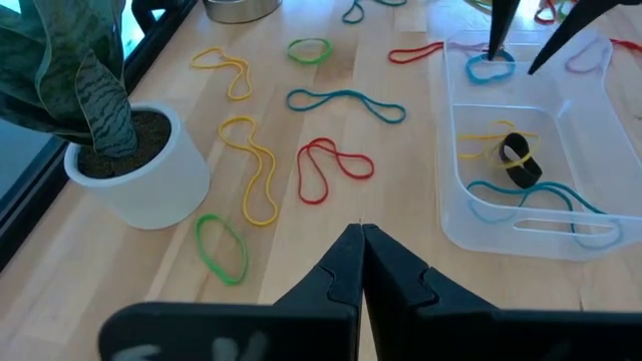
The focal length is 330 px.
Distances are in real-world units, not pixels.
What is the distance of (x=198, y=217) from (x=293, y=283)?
0.376ft

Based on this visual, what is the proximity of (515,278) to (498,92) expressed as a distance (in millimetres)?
218

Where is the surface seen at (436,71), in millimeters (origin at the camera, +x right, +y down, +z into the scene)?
(139, -138, 397)

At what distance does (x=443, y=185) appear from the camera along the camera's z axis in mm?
291

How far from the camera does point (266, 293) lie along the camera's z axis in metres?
0.26

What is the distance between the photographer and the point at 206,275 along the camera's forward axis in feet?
0.89

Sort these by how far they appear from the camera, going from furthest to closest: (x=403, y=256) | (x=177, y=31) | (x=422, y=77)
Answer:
(x=177, y=31) > (x=422, y=77) > (x=403, y=256)

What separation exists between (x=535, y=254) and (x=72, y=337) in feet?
1.20

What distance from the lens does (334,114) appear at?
0.37 metres

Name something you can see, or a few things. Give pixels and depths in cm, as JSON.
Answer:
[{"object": "white plant pot", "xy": [150, 175], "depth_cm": 25.2}]

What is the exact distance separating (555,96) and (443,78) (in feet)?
0.40

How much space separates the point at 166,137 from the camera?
0.27m

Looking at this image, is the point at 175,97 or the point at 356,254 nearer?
the point at 356,254

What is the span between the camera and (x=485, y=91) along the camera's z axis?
1.212 feet

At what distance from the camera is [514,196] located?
0.28 meters

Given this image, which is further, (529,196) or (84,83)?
(529,196)

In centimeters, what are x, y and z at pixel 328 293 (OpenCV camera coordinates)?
(0.1, 2.1, 6.2)

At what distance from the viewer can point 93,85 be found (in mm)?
197
